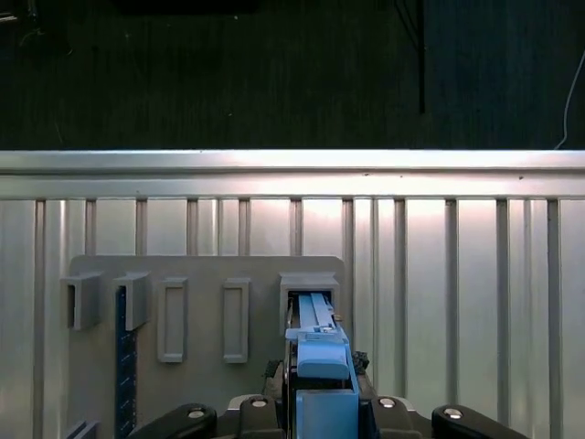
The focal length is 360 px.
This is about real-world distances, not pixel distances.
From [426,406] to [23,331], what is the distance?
0.32 m

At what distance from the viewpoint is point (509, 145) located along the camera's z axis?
1.11 metres

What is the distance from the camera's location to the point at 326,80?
111.0 centimetres

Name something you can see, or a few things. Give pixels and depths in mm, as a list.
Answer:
- disk (315, 315): 181 mm

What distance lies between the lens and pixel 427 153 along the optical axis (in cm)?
27.9

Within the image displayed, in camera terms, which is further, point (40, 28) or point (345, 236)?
point (40, 28)

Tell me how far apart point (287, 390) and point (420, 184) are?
0.20 meters

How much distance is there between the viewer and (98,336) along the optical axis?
0.27 metres

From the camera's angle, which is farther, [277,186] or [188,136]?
[188,136]

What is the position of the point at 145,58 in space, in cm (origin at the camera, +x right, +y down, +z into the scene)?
(-45.5, -51.0, 111.2)

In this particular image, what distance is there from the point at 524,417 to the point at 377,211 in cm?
19.5

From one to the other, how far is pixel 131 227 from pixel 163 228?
25 mm

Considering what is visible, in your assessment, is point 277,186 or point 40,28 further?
point 40,28

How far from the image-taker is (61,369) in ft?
0.90

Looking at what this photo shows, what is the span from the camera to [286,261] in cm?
27.0

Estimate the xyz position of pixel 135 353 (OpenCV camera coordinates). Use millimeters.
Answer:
(-116, 96, 265)

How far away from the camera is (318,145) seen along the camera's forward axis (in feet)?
3.63

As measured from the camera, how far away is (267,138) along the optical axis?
1.10 m
